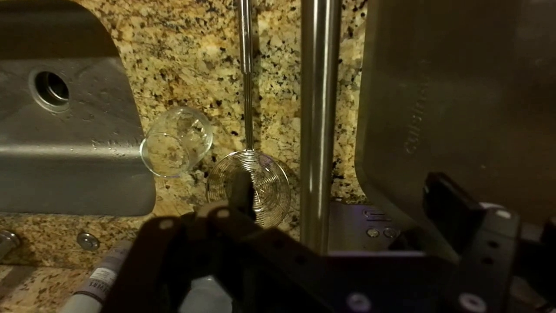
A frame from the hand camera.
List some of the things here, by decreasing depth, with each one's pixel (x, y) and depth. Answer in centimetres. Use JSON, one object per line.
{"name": "stainless steel sink", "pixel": [71, 133], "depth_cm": 86.3}
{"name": "metal wire strainer", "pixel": [271, 200], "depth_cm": 56.9}
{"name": "white bottle", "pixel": [90, 298], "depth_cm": 54.3}
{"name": "clear glass cup", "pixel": [178, 139], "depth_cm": 50.8}
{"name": "metal pole", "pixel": [248, 53], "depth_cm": 43.8}
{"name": "metal pole", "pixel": [313, 201], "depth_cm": 20.2}

